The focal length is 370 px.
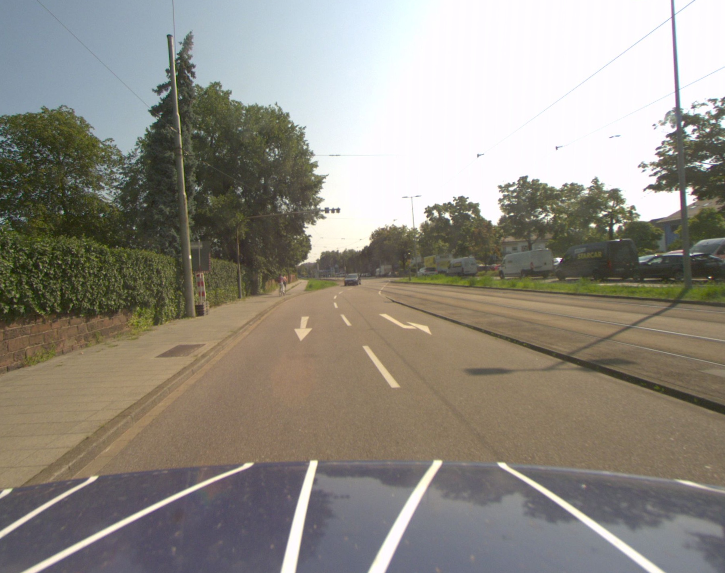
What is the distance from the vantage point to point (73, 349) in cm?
714

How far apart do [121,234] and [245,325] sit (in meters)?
17.8

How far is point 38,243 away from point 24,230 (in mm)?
15041

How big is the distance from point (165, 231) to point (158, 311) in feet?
24.1

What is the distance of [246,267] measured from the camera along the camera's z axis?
1032 inches

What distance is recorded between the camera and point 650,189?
23387mm

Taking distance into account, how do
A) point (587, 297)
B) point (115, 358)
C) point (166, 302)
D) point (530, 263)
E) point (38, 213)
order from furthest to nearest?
point (530, 263), point (38, 213), point (587, 297), point (166, 302), point (115, 358)

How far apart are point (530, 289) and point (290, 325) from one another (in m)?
13.2

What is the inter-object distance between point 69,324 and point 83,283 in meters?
0.92

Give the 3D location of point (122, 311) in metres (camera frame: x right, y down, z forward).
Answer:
(-6.54, 0.67, 9.14)

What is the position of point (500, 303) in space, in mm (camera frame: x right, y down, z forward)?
(5042, 617, 14662)

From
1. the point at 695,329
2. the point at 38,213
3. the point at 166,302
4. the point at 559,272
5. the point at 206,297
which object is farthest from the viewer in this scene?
the point at 559,272

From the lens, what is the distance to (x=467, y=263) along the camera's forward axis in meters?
48.5

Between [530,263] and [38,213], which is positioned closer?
[38,213]

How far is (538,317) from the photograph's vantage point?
1095cm

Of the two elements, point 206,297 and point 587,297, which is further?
point 587,297

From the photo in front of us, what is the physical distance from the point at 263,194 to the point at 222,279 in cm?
1602

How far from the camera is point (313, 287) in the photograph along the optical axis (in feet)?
124

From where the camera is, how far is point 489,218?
49.3 m

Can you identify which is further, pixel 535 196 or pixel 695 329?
pixel 535 196

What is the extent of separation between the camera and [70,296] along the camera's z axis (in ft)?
22.4

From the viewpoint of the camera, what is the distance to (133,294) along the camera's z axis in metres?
9.29

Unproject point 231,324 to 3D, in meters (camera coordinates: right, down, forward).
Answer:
(-4.44, 1.27, 11.77)
